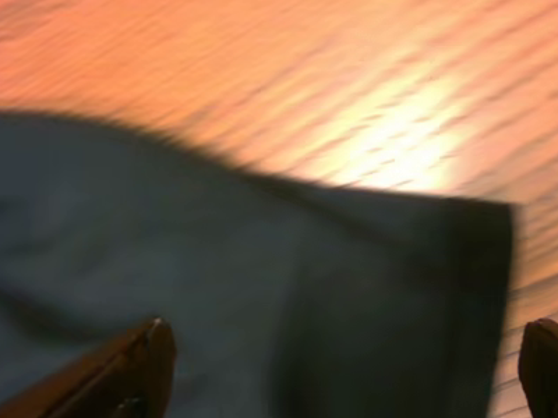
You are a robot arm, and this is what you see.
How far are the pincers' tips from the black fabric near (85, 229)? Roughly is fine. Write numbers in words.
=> six inches
